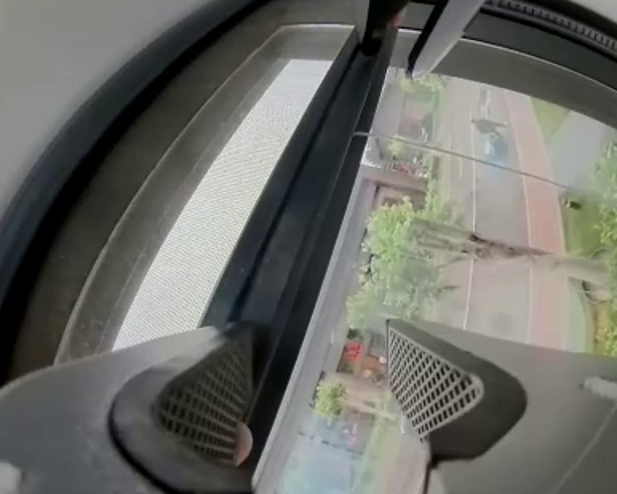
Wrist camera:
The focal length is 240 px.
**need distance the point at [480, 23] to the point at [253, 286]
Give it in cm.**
48

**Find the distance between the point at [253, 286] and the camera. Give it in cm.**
10

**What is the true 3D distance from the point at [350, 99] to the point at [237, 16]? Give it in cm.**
35

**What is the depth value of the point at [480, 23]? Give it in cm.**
23

